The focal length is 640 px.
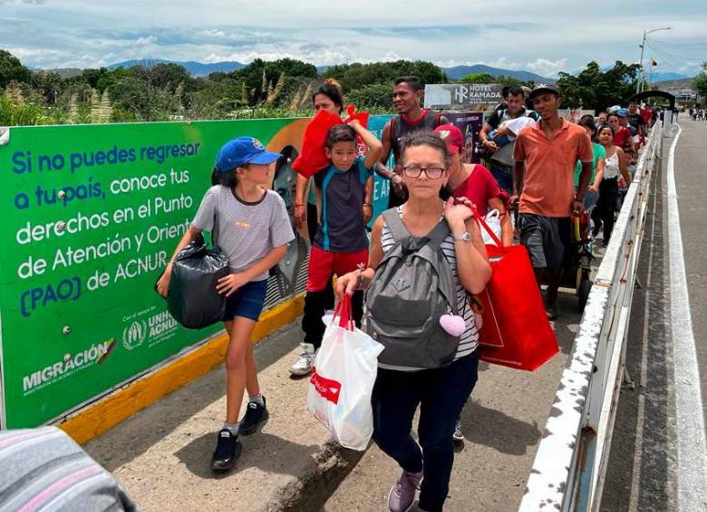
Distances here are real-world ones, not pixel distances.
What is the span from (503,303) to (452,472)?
4.54ft

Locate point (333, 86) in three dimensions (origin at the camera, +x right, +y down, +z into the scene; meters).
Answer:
(-0.16, -1.30, 4.89)

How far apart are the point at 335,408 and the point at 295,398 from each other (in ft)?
5.66

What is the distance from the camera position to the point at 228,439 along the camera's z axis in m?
3.35

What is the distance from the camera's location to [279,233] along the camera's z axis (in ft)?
11.6

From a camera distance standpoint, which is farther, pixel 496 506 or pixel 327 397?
pixel 496 506

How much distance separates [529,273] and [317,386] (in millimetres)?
1010

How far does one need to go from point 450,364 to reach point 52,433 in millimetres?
1809

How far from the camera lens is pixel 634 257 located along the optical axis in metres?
5.70

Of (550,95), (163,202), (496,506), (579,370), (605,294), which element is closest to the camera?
(579,370)

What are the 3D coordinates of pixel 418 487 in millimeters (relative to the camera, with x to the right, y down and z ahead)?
(310, 1109, 3047)

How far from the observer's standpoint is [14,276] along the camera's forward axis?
3.12 m

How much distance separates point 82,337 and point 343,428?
1.85 meters

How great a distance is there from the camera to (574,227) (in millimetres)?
5746

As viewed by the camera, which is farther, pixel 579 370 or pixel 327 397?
pixel 327 397

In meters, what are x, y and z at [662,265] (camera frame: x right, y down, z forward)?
(4.16, 0.12, 8.60)

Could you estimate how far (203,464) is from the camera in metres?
3.36

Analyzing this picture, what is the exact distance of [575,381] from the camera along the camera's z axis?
1604 millimetres

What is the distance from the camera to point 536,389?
15.1ft

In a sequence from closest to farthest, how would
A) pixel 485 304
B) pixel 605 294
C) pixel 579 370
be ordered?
pixel 579 370 < pixel 605 294 < pixel 485 304

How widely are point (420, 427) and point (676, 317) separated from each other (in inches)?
182

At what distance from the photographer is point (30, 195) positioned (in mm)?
3156

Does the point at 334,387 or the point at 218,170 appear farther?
the point at 218,170
